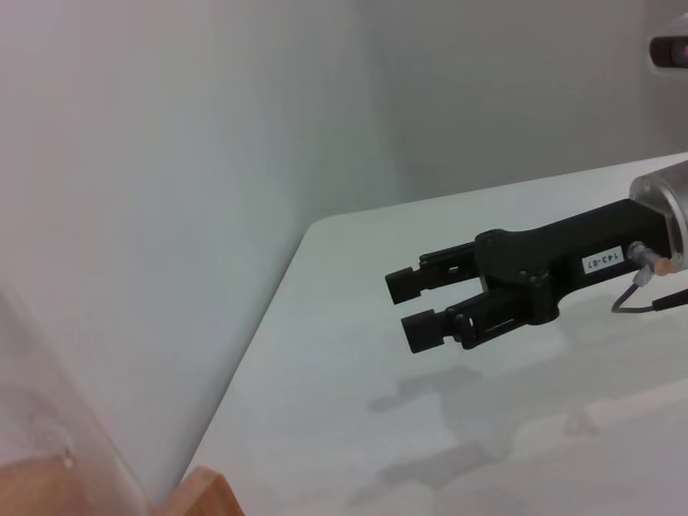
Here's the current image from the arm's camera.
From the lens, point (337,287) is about 55 centimetres away.
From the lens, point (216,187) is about 51 centimetres away.
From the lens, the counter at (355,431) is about 41 centimetres away.
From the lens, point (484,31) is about 82 centimetres away.
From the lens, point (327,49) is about 76 centimetres away.
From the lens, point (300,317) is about 53 centimetres away.
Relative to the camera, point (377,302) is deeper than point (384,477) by 15 centimetres.
